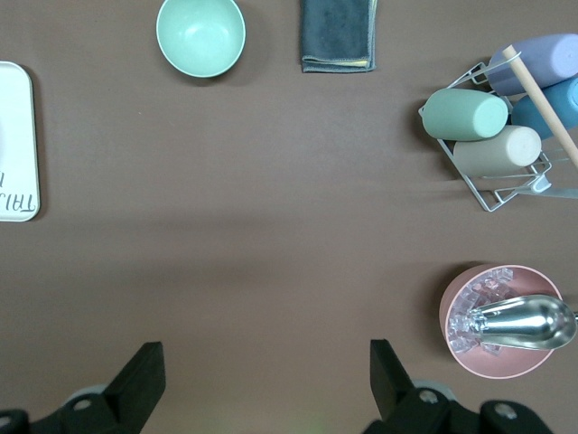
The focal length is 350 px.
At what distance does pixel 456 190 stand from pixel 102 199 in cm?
63.3

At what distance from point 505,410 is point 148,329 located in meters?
0.662

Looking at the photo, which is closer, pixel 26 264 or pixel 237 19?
pixel 237 19

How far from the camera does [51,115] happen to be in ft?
1.951

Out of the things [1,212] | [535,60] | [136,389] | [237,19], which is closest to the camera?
[136,389]

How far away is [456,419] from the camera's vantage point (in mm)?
99

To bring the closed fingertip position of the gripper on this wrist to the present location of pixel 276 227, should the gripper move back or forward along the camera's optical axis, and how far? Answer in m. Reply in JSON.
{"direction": "forward", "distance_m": 0.466}

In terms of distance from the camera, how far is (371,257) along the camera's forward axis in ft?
2.102

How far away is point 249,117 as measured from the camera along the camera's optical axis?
603mm

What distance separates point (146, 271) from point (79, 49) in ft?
1.299

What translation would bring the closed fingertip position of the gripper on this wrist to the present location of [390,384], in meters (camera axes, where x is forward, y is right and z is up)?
(-0.046, 0.045, 0.003)

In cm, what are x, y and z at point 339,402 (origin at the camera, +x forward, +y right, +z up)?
(68.0, 9.4, -36.1)

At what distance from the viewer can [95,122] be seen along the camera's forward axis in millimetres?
598

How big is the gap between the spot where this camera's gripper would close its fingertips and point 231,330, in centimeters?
52.3

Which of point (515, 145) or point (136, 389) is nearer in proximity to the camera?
point (136, 389)

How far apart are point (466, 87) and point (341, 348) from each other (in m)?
0.522

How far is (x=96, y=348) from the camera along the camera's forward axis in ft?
2.143

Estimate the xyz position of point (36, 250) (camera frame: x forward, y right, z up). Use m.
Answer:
(0.625, -0.460, -0.057)

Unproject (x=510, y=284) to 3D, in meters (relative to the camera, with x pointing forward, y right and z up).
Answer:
(0.611, 0.387, -0.116)

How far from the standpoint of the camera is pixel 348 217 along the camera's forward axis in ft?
2.067

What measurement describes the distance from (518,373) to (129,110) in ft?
2.641

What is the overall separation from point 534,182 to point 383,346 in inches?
19.53

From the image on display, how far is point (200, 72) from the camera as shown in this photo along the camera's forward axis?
0.572 meters

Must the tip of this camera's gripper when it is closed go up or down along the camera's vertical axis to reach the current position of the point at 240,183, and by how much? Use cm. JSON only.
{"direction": "up", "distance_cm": 12.0}

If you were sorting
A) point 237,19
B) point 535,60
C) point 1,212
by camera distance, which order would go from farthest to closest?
point 1,212 > point 237,19 > point 535,60

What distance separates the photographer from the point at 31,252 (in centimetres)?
62.6

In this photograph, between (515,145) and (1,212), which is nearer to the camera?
(515,145)
